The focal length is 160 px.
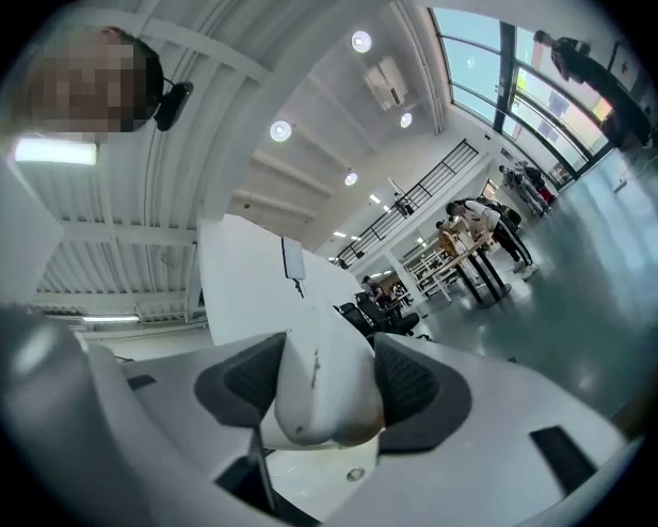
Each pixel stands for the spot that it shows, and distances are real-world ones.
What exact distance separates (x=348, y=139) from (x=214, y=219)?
228.33 inches

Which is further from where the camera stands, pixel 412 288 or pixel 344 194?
pixel 344 194

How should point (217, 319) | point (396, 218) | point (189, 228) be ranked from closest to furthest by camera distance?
1. point (217, 319)
2. point (189, 228)
3. point (396, 218)

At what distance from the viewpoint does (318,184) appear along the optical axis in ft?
21.10

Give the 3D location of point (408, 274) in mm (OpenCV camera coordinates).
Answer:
(3061, 445, 5797)

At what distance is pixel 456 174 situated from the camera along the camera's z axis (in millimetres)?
4241

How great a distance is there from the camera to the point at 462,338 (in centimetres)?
151.7

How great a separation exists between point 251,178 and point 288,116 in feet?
8.04

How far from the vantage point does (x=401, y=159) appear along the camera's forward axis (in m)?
5.47

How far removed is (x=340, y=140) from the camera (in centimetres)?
503.5

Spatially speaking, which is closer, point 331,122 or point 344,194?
point 331,122

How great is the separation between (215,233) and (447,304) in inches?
174.72

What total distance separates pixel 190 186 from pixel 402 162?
6.93m

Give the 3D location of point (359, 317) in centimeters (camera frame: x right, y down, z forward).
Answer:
(61.2, 107.1, 308.7)

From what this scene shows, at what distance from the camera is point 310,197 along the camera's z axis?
697.2 centimetres

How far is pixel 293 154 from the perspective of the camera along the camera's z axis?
4.89m

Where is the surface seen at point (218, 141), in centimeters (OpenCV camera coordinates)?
(-109.3, -119.1, 114.4)

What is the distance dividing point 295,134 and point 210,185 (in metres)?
4.44

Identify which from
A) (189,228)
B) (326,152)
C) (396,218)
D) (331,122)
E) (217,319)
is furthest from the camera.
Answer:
(396,218)

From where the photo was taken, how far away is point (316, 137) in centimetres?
459.1

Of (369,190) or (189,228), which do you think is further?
(369,190)

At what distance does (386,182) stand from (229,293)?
6813 millimetres

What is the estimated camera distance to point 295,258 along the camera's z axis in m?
1.65
